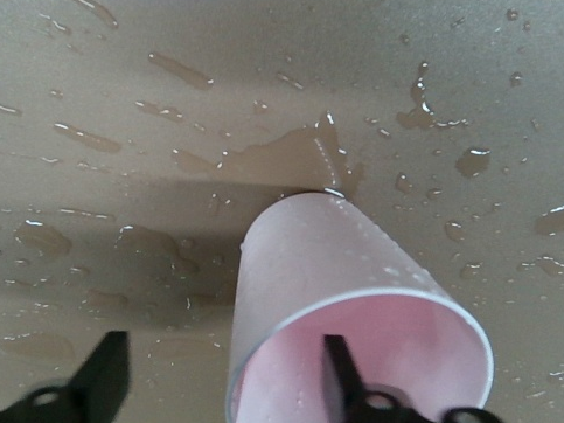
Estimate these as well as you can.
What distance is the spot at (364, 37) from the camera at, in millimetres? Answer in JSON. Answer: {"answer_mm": 168}
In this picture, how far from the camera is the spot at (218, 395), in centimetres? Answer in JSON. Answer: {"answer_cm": 24.2}
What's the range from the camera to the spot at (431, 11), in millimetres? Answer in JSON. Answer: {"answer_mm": 168}
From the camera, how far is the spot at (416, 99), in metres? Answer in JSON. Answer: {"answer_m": 0.183}
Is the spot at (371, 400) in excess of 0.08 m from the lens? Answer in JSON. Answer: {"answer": true}
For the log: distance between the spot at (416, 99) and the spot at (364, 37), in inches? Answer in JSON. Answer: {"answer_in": 1.3}
